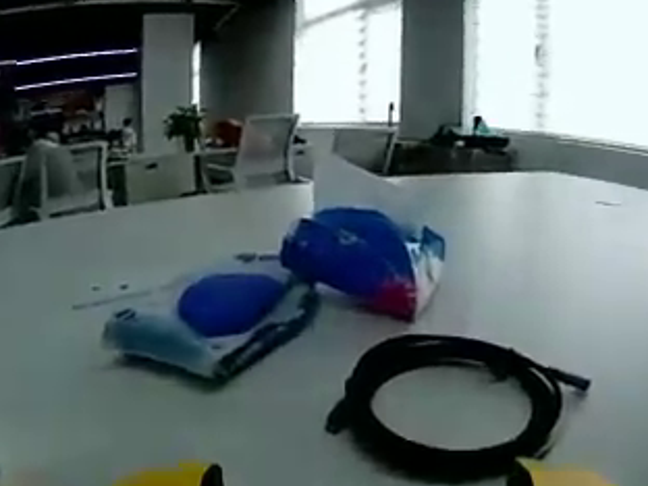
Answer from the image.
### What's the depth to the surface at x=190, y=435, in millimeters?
225 millimeters.

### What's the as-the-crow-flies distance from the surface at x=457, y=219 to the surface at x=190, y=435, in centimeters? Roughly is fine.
65 centimeters.

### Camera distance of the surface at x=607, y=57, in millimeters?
1917 millimeters.

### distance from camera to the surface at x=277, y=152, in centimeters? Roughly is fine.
302 centimeters.

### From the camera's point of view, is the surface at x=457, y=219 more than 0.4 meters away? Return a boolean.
True

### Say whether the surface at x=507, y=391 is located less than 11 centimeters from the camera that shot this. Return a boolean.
False

